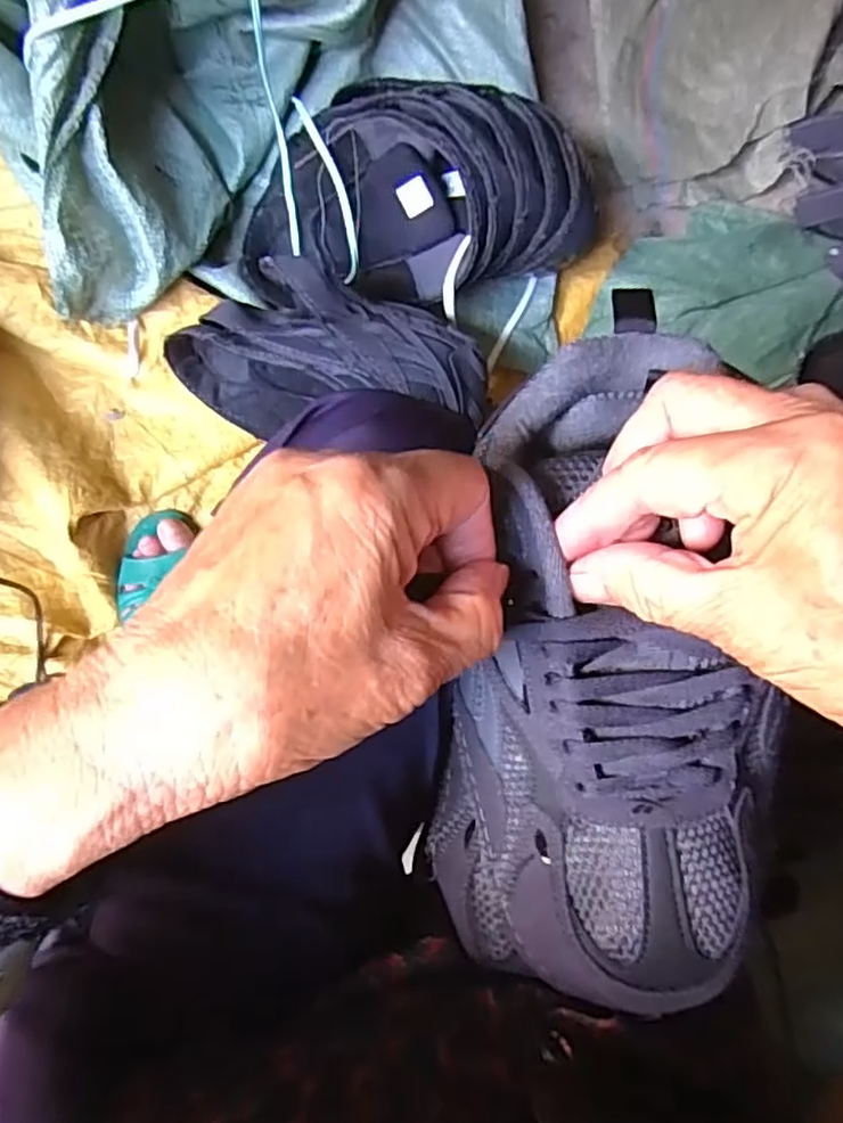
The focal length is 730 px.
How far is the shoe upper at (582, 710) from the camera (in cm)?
27.0
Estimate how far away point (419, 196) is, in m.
0.588
